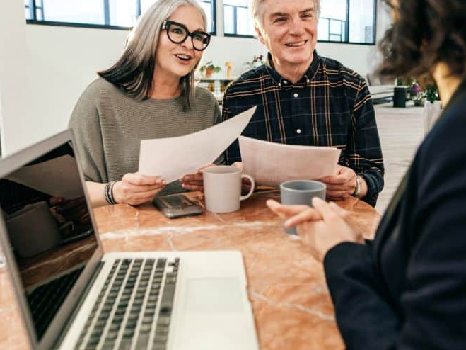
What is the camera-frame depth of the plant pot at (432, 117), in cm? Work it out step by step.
Edges: (427, 101), (426, 133)
Actual size across the view ~ 30.1 cm
Size in pixels = sqrt((427 - 426)**2 + (133 - 101)**2) = 32 px
Focal length ~ 490 px
Depth = focal length * actual size / size in pixels = 490 * 30.1 / 32 = 460.9 cm
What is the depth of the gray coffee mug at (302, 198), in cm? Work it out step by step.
Edges: (295, 179), (295, 234)
Actual size across the view ~ 12.5 cm
Size in pixels = 234 - 179 = 55 px
Depth = focal length * actual size / size in pixels = 490 * 12.5 / 55 = 111.4 cm
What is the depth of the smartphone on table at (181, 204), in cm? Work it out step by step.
Edges: (157, 209), (200, 203)
Actual size across the view ~ 12.0 cm
Size in pixels = sqrt((200 - 157)**2 + (209 - 203)**2) = 43 px
Depth = focal length * actual size / size in pixels = 490 * 12.0 / 43 = 136.7 cm
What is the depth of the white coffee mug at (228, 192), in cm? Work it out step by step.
Edges: (203, 189), (254, 189)
Actual size across the view ~ 13.9 cm
Size in pixels = 254 - 203 = 51 px
Depth = focal length * actual size / size in pixels = 490 * 13.9 / 51 = 133.5 cm
